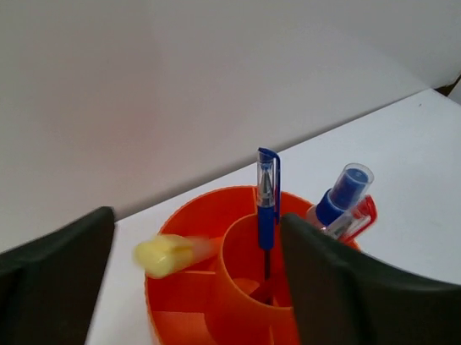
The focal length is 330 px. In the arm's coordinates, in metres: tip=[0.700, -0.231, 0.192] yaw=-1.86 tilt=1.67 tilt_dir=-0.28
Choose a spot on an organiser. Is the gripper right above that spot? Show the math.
Organiser: pixel (184, 331)
Where the gripper would land: (183, 325)
Gap right in the image ≈ 0.001 m
Gap up in the image ≈ -0.004 m
Image right, in the arm's axes = (cos(yaw), sin(yaw)) = (cos(-1.86), sin(-1.86)) = (-0.285, -0.958)
Image up, in the arm's axes = (-sin(yaw), cos(yaw)) = (0.958, -0.285)
Move = gap right × image right + gap up × image up = 0.001 × (-0.285, -0.958) + (-0.004) × (0.958, -0.285) = (-0.004, 0.000) m
Goal = tip + move = (0.700, -0.231) + (-0.004, 0.000) = (0.696, -0.231) m
Distance to move = √((-0.004)² + 0.000²) = 0.004 m
Lined up (within 0.02 m)? 0.004 < 0.02, so yes
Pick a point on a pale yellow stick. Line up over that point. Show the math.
Pale yellow stick: pixel (162, 255)
Where the gripper would land: (183, 325)
Gap right in the image ≈ -0.015 m
Gap up in the image ≈ 0.008 m
Image right, in the arm's axes = (cos(yaw), sin(yaw)) = (cos(-1.86), sin(-1.86)) = (-0.285, -0.958)
Image up, in the arm's axes = (-sin(yaw), cos(yaw)) = (0.958, -0.285)
Move = gap right × image right + gap up × image up = -0.015 × (-0.285, -0.958) + 0.008 × (0.958, -0.285) = (0.012, 0.012) m
Goal = tip + move = (0.700, -0.231) + (0.012, 0.012) = (0.712, -0.219) m
Distance to move = √(0.012² + 0.012²) = 0.017 m
Lined up to begin with (within 0.02 m)? 0.017 < 0.02, so yes
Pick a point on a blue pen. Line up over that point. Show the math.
Blue pen: pixel (267, 205)
Where the gripper would land: (183, 325)
Gap right in the image ≈ 0.044 m
Gap up in the image ≈ 0.036 m
Image right, in the arm's axes = (cos(yaw), sin(yaw)) = (cos(-1.86), sin(-1.86)) = (-0.285, -0.958)
Image up, in the arm's axes = (-sin(yaw), cos(yaw)) = (0.958, -0.285)
Move = gap right × image right + gap up × image up = 0.044 × (-0.285, -0.958) + 0.036 × (0.958, -0.285) = (0.022, -0.052) m
Goal = tip + move = (0.700, -0.231) + (0.022, -0.052) = (0.722, -0.283) m
Distance to move = √(0.022² + (-0.052)²) = 0.056 m
Lined up to begin with (within 0.02 m)? 0.056 ≥ 0.02, so no
